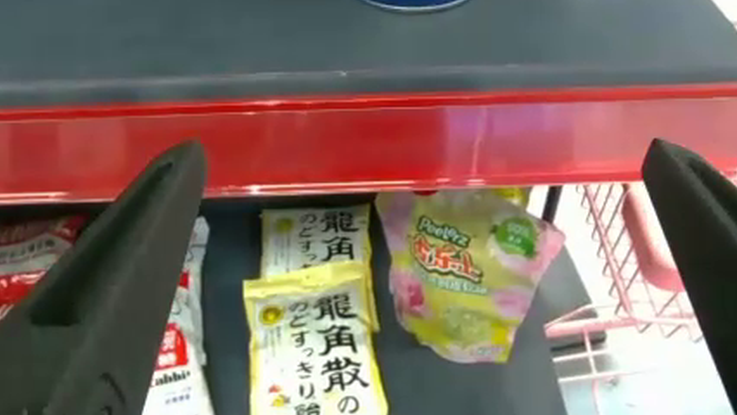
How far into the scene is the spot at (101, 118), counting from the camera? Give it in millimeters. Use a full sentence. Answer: In camera coordinates, the spot at (101, 118) has a depth of 223 millimeters.
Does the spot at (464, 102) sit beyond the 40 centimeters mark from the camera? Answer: No
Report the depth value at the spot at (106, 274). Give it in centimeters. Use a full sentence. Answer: In camera coordinates, the spot at (106, 274) has a depth of 8.6 centimeters.
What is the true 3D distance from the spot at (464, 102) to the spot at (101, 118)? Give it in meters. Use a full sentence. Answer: The segment joining the spot at (464, 102) and the spot at (101, 118) has a length of 0.141 meters.
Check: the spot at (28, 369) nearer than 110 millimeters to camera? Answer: Yes
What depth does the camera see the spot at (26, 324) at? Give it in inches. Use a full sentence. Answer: Relative to the camera, the spot at (26, 324) sits at a depth of 3.0 inches.
